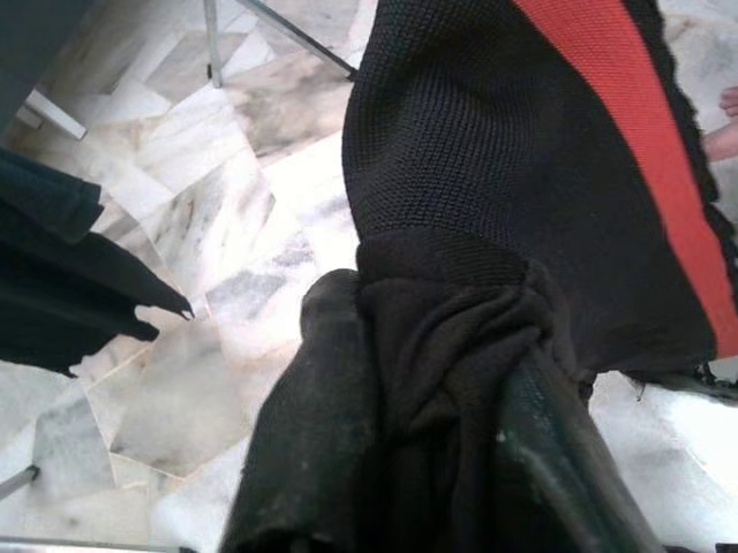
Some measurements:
Input: which one is more distant point [200, 459] or point [420, 122]
Output: point [200, 459]
Input: Depth to point [83, 387], please. Give it in mm. Just the number.
Output: 1040
Input: What's the z-distance of point [215, 482] from the camera in mm? Just the number.
Output: 867
Input: Tell me the distance from the camera to point [200, 172]. Give it in mm. Just the number.
Output: 1172
Input: Less than 2000 mm between the lens and point [231, 368]? (Y/N)
Output: Y
Input: is the camera less than 30 mm away from point [404, 379]
(Y/N)
Output: N
